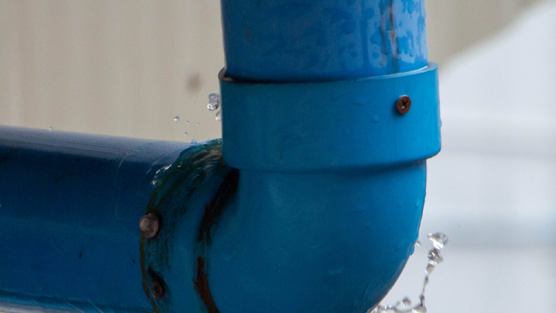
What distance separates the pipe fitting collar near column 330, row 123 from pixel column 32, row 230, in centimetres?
13.7 cm
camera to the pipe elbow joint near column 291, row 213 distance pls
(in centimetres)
60.4 cm
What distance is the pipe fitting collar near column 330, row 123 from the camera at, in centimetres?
58.6 cm
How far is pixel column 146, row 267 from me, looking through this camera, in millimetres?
620 mm
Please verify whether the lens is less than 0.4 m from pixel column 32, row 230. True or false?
false
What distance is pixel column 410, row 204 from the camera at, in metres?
0.616 m
